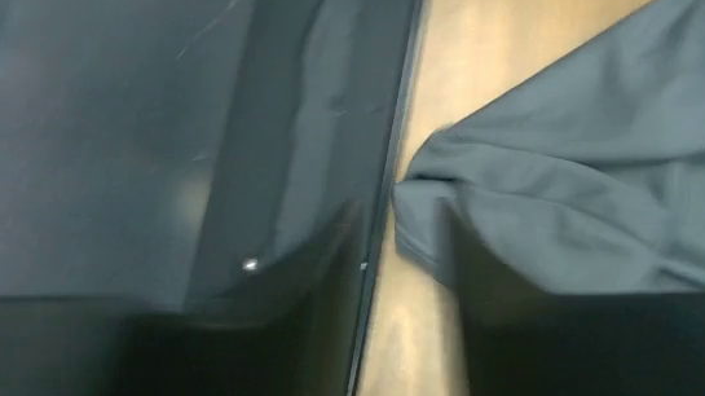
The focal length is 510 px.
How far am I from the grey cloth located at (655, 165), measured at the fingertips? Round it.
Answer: The gap between the jaw tips and the grey cloth located at (655, 165) is about 20 centimeters.
